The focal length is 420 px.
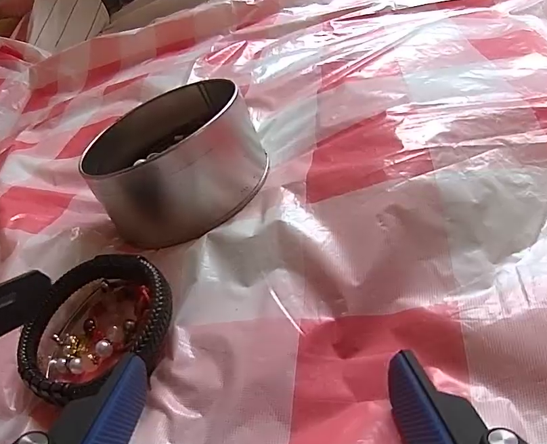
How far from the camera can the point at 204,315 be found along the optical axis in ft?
0.52

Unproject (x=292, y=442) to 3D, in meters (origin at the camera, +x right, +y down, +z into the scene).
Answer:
(0.006, 0.066, 0.113)

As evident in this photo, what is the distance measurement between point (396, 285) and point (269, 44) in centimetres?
31.0

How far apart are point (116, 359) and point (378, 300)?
0.10 metres

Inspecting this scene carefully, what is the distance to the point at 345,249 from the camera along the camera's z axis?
0.513 ft

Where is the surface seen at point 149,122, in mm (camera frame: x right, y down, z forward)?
(-81, -67, 263)

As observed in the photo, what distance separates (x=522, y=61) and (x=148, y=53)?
45.7cm

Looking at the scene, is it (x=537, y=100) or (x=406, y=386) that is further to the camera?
(x=537, y=100)

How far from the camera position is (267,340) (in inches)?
5.59

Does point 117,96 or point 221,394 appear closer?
point 221,394

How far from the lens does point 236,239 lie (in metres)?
0.18

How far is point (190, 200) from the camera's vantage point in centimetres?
19.9

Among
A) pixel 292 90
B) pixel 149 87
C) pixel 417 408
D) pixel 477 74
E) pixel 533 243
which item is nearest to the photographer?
pixel 417 408

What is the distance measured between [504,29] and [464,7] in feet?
0.27

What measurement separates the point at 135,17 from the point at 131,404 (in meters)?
0.82

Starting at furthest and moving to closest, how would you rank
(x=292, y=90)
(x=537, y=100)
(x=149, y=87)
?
(x=149, y=87) → (x=292, y=90) → (x=537, y=100)

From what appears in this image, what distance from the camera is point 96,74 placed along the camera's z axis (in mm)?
532

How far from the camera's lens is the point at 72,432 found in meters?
0.08

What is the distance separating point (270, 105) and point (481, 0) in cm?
24.0

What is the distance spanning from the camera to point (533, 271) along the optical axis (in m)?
0.12

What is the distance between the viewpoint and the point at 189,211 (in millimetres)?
201

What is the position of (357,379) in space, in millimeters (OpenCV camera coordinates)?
(26, 48, 122)

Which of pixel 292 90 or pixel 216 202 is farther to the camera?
pixel 292 90
